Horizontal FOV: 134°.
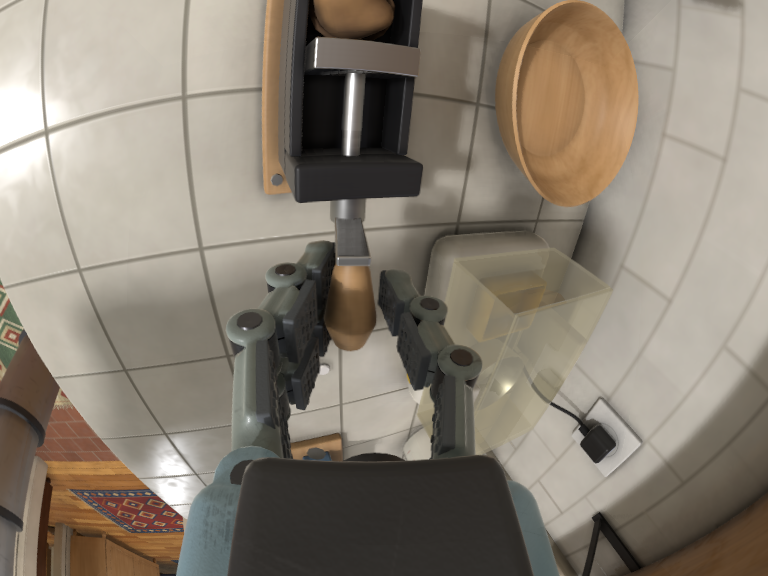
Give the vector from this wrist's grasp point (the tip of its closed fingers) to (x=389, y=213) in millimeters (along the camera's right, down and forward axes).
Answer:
(15, -58, 92)

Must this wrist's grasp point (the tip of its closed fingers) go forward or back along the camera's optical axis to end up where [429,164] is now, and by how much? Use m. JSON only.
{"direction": "forward", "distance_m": 0.081}

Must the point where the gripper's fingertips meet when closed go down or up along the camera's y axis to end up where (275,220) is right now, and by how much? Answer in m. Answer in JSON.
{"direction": "up", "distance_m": 0.048}

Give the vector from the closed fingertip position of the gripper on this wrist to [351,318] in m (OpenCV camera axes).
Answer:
(-0.001, 0.008, -0.025)

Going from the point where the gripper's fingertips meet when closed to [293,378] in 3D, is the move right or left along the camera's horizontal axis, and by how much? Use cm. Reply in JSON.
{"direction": "left", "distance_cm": 2.0}

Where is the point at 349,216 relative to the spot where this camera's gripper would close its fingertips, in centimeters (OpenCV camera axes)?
(-0.3, -3.4, -0.8)

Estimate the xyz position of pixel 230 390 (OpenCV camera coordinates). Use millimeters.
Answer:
(-143, 95, 271)

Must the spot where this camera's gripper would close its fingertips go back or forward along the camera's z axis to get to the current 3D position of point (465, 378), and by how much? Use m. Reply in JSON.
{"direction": "back", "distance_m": 0.049}

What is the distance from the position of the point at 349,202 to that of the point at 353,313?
0.048 metres

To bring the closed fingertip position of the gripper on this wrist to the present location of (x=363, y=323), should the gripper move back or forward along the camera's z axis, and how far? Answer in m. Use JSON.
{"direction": "back", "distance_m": 0.022}

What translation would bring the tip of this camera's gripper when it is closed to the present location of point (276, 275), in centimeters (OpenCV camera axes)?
(-2.6, -0.8, -3.5)

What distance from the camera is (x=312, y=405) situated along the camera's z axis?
323 millimetres

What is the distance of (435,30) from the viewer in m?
0.170

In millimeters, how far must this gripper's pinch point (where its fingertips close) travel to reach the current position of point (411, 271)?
135

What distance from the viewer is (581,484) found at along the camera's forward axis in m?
0.357

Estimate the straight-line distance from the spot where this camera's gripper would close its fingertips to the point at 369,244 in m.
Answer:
0.106

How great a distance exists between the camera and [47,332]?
0.165 metres

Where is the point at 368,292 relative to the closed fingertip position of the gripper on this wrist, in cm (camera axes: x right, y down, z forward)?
(0.6, -0.1, -2.5)
